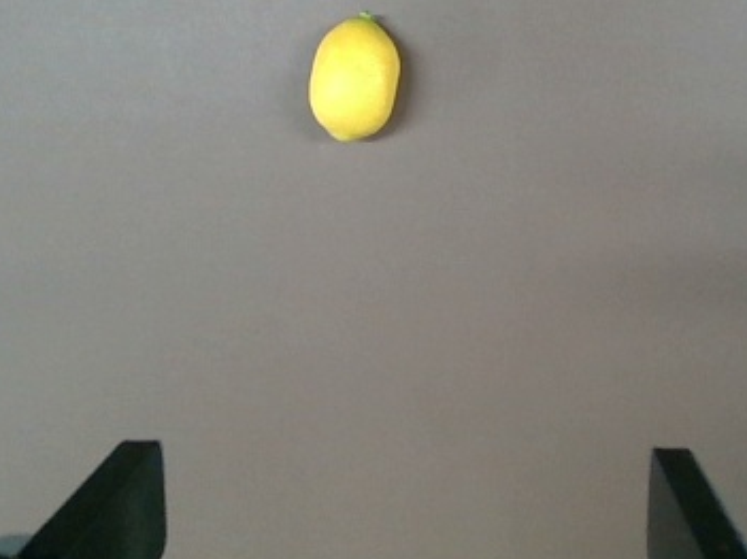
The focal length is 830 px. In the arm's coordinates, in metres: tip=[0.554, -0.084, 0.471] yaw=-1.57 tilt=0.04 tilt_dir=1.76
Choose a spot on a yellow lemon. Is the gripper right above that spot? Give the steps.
Yellow lemon: pixel (356, 66)
Where the gripper would land: (470, 199)
Error right in the picture ≈ -0.076 m
Error up in the picture ≈ 0.100 m
Picture right, in the arm's axes = (cos(yaw), sin(yaw)) = (cos(-1.57), sin(-1.57)) = (0.001, -1.000)
Picture up, in the arm's axes = (-sin(yaw), cos(yaw)) = (1.000, 0.001)
Move = error right × picture right + error up × picture up = -0.076 × (0.001, -1.000) + 0.100 × (1.000, 0.001) = (0.100, 0.076) m
Target = tip + move = (0.554, -0.084) + (0.100, 0.076) = (0.654, -0.008) m
Length of the move = √(0.100² + 0.076²) = 0.126 m
Lined up (within 0.02 m)? 0.126 ≥ 0.02, so no
